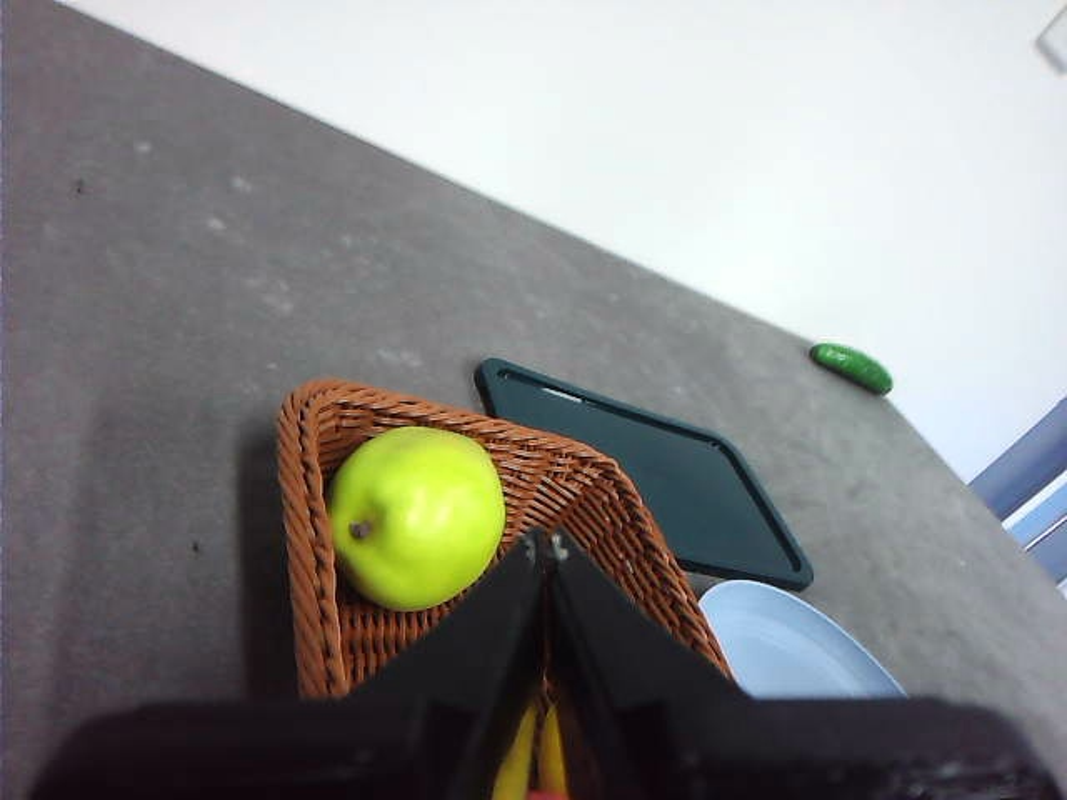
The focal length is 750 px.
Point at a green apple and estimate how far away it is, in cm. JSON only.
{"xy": [419, 519], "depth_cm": 28.1}
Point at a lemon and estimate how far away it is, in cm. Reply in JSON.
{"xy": [520, 762], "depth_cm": 10.3}
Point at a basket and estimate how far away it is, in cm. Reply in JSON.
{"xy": [319, 552], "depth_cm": 25.4}
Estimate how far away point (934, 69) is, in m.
0.857
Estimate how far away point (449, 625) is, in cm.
9.5
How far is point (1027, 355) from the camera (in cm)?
126.0
